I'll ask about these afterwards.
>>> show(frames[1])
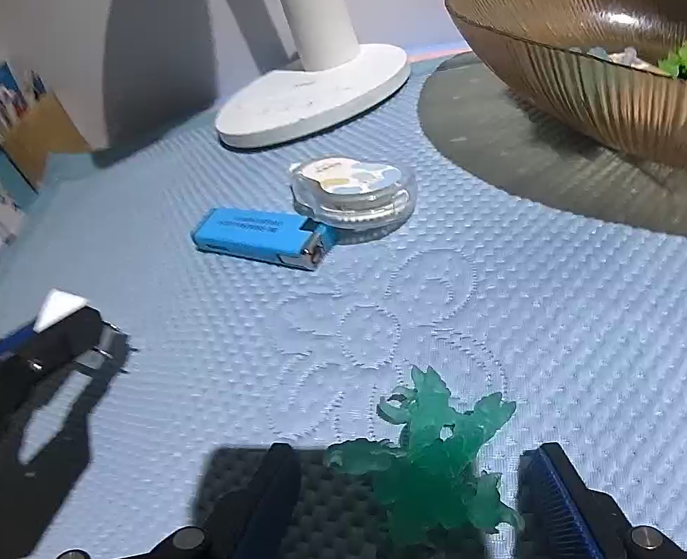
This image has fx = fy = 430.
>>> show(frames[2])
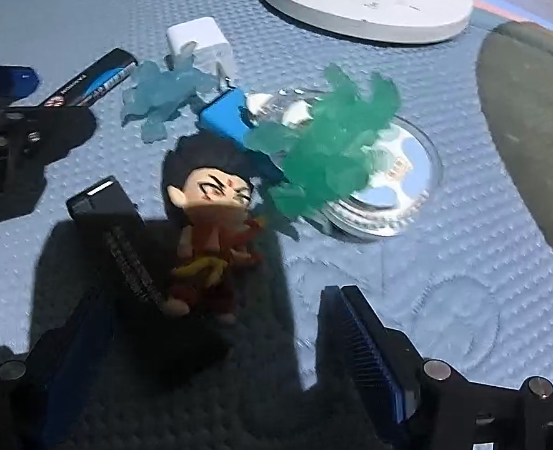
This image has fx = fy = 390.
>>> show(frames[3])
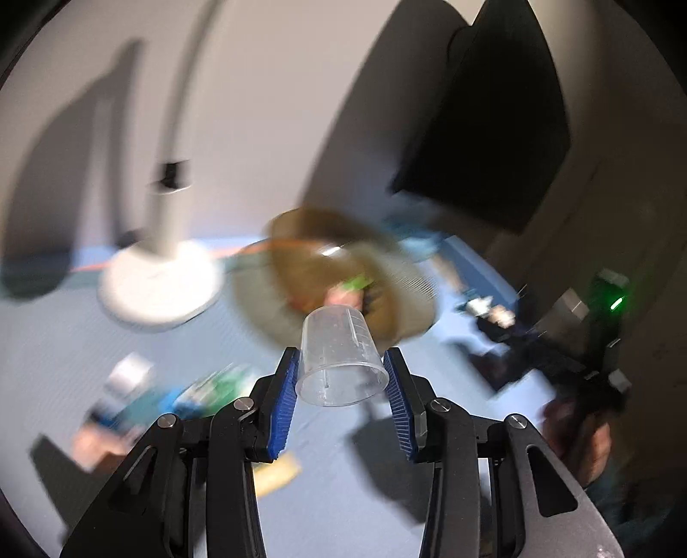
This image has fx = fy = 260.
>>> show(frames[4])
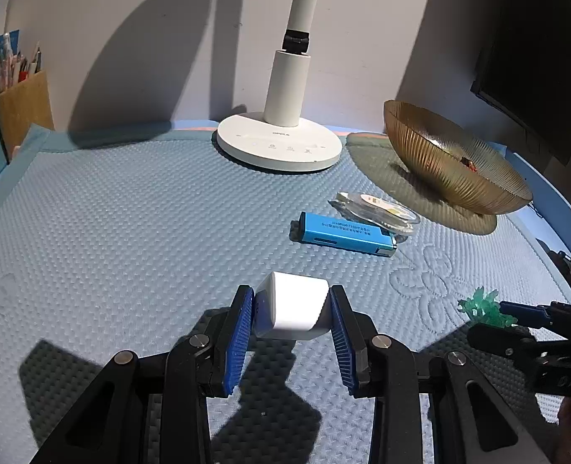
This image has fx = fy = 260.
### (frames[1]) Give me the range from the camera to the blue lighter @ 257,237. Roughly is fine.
The picture puts the blue lighter @ 257,237 at a depth of 203 millimetres.

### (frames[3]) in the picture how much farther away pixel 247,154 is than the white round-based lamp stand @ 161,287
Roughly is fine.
With the white round-based lamp stand @ 161,287 set to zero depth, pixel 247,154 sits at 65 millimetres.

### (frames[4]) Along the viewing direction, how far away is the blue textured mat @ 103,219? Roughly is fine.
The scene depth at the blue textured mat @ 103,219 is 169 millimetres.

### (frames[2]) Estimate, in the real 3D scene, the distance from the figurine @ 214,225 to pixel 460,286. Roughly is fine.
The estimated distance from pixel 460,286 to the figurine @ 214,225 is 92 millimetres.

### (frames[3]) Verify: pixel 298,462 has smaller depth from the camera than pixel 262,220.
Yes

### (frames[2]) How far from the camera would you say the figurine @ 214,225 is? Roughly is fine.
The picture puts the figurine @ 214,225 at a depth of 119 millimetres.

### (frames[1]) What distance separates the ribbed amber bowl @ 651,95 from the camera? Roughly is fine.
Relative to the camera, the ribbed amber bowl @ 651,95 sits at a depth of 106 millimetres.

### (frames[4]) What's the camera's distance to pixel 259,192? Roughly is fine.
Pixel 259,192 is at a depth of 228 millimetres.

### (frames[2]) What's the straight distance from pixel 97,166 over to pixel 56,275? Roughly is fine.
The Euclidean distance from pixel 97,166 to pixel 56,275 measures 53 millimetres.

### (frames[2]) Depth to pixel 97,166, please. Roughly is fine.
Pixel 97,166 lies at roughly 156 millimetres from the camera.

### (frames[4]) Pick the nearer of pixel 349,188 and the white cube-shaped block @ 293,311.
Comparing pixel 349,188 and the white cube-shaped block @ 293,311, the smaller distance from the camera belongs to the white cube-shaped block @ 293,311.

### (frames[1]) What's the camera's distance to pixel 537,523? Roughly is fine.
Seen from the camera, pixel 537,523 lies at a depth of 95 millimetres.

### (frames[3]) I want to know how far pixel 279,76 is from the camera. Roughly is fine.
From where the picture was taken, pixel 279,76 is about 257 millimetres away.

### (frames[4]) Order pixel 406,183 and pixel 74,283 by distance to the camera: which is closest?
The nearer to the camera, of pixel 406,183 and pixel 74,283, is pixel 74,283.

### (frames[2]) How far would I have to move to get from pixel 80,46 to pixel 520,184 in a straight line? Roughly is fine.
Measured in 3D, the distance from pixel 80,46 to pixel 520,184 is 261 millimetres.

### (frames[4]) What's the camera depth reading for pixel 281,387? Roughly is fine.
Seen from the camera, pixel 281,387 lies at a depth of 116 millimetres.

